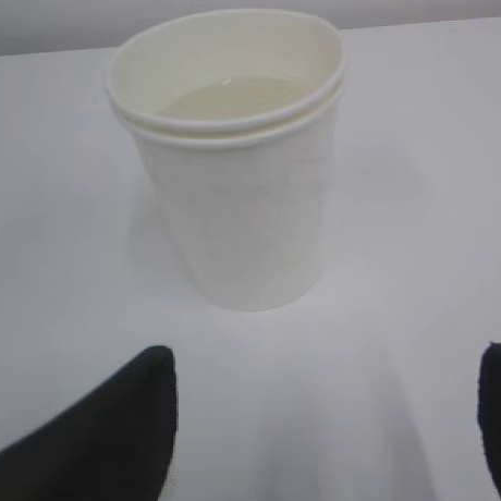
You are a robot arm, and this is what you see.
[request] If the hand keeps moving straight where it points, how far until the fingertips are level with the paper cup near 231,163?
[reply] Moving straight along its axis, the tool tip reaches the level of the paper cup near 231,163 after 3.9 centimeters.
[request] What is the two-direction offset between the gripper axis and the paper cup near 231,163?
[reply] Aligning the claw with the paper cup near 231,163 in the gripper's own frame takes 2.5 centimeters left and 4.2 centimeters up.
